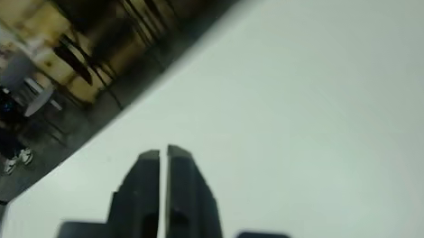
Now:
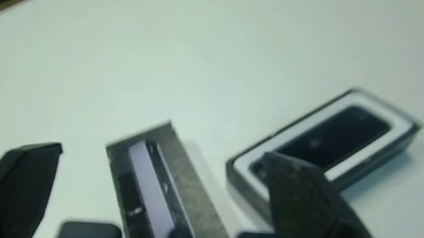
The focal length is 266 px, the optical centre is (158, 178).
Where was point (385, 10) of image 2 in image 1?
out of view
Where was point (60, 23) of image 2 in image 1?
[245, 76]
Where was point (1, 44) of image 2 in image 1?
[186, 108]
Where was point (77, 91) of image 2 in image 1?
[315, 157]
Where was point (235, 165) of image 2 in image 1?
out of view
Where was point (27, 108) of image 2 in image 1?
[258, 180]
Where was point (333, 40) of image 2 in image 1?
out of view
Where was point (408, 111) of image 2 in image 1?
out of view
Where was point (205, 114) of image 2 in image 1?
out of view
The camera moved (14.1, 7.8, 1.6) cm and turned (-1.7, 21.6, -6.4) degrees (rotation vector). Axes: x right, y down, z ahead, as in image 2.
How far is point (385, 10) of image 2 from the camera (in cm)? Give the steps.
In image 1: out of view, so can't triangulate
Depth ≈ 25.0 cm
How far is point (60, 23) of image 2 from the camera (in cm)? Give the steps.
In image 1: (245, 76)
Lens distortion: small
Corrected for the turn = (245, 76) rotated by (1.7, -21.6, 6.4) degrees = (153, 77)
Shift in x = 153 − 60 = 93 px
Pixels from centre = 153 − 158 = -5 px
Depth = (focal length × move right − pixels from centre × move ahead) / shift = (266 × 14.1 − (-5) × 1.6) / 93 = (3750.6 − (-8)) / 93 = 3758.6 / 93 = 40.4 cm
